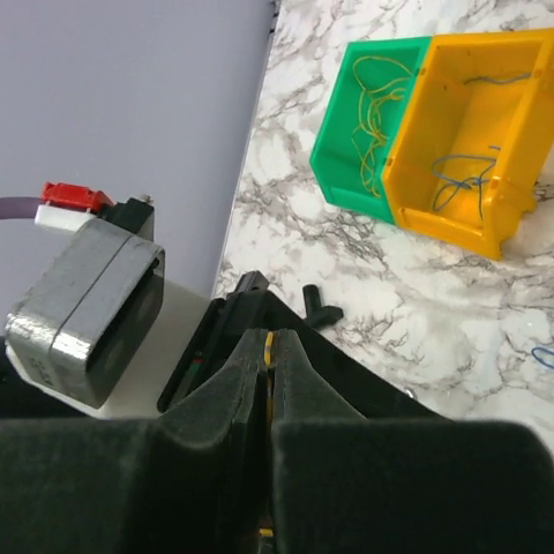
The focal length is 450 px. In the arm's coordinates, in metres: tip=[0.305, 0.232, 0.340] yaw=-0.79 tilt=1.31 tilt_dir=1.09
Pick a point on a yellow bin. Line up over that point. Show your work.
Yellow bin: pixel (492, 98)
Where the gripper would land: (273, 339)
Offset right in the image: about -0.039 m, ignoring height (the point only appears right of the landing spot because of the viewpoint)
Offset up in the image: about 0.278 m
Image right, in the arm's axes = (cos(yaw), sin(yaw)) = (cos(-0.79), sin(-0.79)) = (0.704, -0.710)
Image up, in the arm's axes = (-sin(yaw), cos(yaw)) = (0.710, 0.704)
Move = offset right * image right + offset up * image up = -0.039 * (0.704, -0.710) + 0.278 * (0.710, 0.704) = (0.170, 0.223) m
New position = tip + move = (0.305, 0.232) + (0.170, 0.223) = (0.475, 0.455) m
Distance to move = sqrt(0.170^2 + 0.223^2) = 0.280 m
Lined up already (within 0.02 m)? 0.280 >= 0.02, so no
